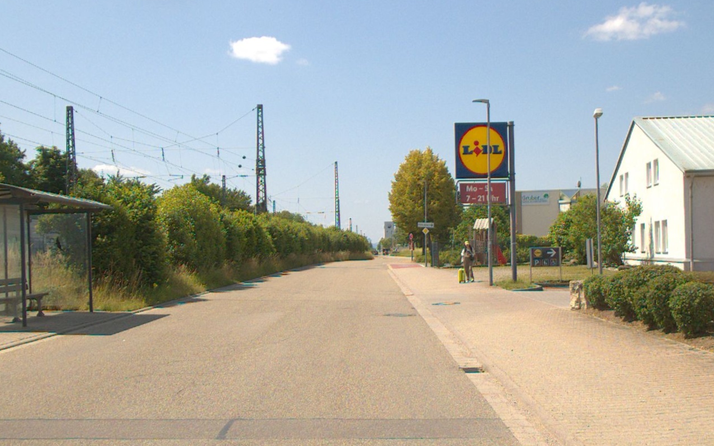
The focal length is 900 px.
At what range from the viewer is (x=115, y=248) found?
23.7m

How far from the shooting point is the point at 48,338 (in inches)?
633

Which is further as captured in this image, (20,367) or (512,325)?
(512,325)

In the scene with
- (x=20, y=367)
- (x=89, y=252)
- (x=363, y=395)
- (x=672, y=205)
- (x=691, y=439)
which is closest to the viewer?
(x=691, y=439)

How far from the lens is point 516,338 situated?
1549 centimetres

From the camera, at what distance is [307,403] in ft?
30.9

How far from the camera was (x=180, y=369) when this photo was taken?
12097 mm

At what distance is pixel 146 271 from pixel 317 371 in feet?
50.0

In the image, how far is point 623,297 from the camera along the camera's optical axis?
16.1 m

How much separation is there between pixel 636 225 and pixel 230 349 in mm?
35789

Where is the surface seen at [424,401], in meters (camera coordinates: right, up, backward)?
(0.72, -1.81, -9.56)

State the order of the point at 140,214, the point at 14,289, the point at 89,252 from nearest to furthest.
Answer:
the point at 14,289 < the point at 89,252 < the point at 140,214

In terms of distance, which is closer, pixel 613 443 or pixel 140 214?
pixel 613 443

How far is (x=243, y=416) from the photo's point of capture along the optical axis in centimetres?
869

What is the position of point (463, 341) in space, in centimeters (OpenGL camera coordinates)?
(184, -195, -1552)

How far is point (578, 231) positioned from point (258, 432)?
38267 millimetres

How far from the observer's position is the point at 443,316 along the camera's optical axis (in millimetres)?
21631

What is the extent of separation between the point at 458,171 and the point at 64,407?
25.1m

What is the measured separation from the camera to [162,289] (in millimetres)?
26525

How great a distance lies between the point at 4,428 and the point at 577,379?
6226 millimetres

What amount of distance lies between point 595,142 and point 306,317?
1646cm

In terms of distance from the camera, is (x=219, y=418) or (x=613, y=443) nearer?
(x=613, y=443)

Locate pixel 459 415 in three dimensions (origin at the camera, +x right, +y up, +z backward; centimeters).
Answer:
(99, -177, -868)
